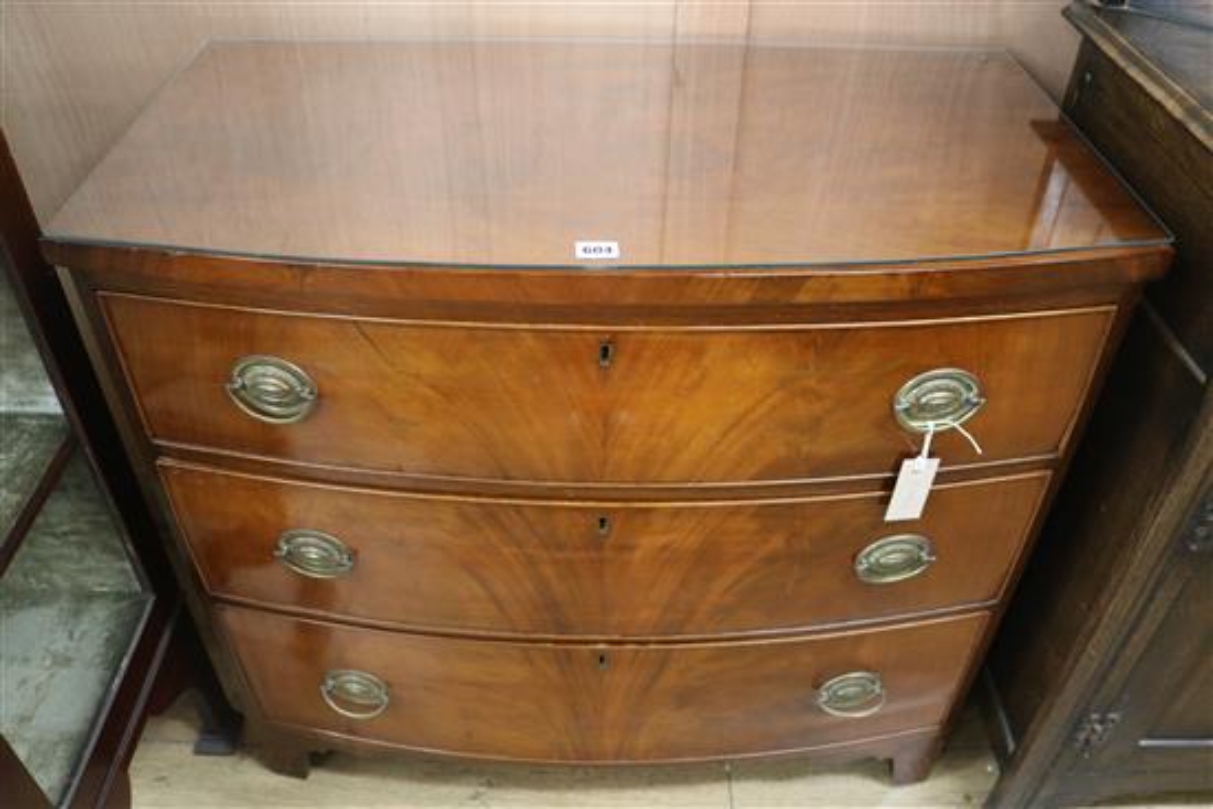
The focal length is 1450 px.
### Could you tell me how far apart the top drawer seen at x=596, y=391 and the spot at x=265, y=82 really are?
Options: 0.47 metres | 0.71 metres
0.47 metres

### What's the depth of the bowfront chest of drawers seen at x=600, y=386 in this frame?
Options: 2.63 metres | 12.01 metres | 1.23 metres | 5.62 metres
1.23 metres

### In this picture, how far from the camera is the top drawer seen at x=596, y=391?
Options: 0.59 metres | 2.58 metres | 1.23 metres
1.23 metres

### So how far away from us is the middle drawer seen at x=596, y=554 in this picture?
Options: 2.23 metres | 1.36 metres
1.36 metres

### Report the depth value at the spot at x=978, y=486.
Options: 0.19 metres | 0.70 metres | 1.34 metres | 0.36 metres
1.34 metres

